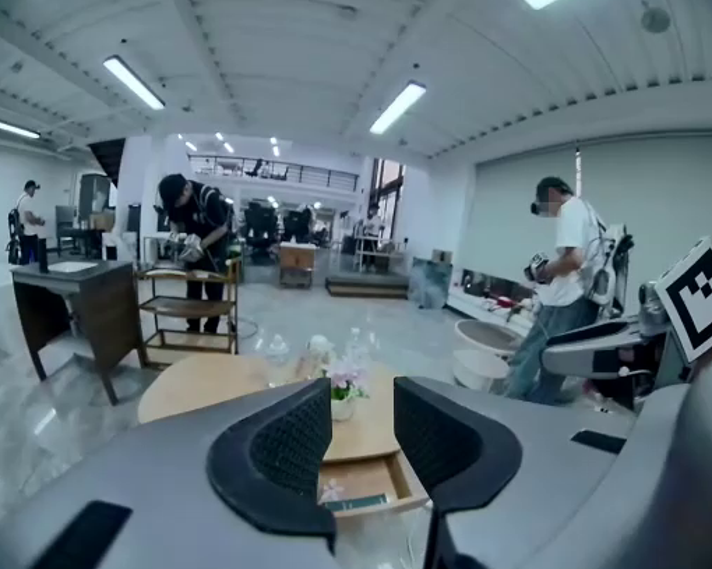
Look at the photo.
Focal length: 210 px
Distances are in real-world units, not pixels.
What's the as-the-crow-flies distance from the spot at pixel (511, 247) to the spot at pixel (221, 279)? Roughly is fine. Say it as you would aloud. Three hundred thirty centimetres
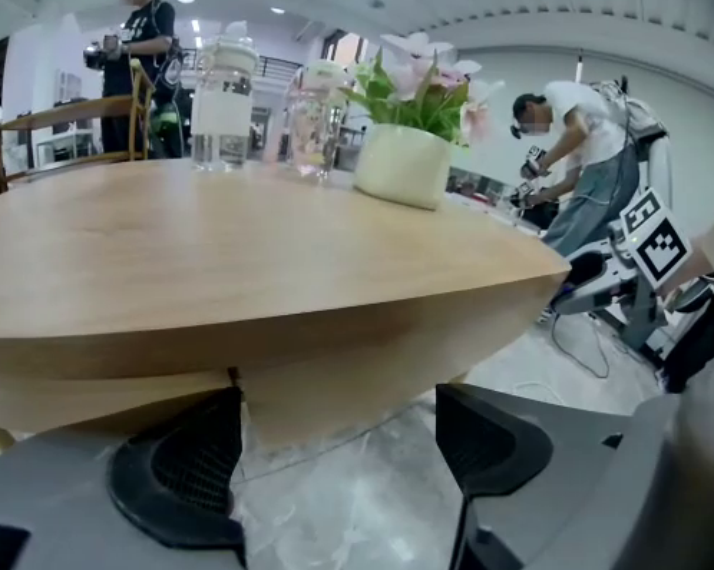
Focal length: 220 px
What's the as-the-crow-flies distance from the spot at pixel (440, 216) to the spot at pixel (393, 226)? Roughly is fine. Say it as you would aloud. Ten centimetres
